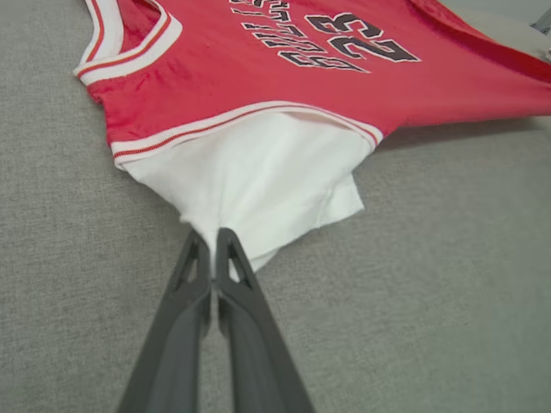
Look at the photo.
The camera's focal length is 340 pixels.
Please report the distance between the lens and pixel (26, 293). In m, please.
0.133 meters
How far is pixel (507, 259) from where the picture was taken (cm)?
26.5 centimeters
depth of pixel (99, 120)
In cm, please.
19.1 centimeters
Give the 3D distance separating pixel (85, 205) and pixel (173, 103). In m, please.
0.086 meters
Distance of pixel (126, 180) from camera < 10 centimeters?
nope
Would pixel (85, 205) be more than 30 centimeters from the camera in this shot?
nope
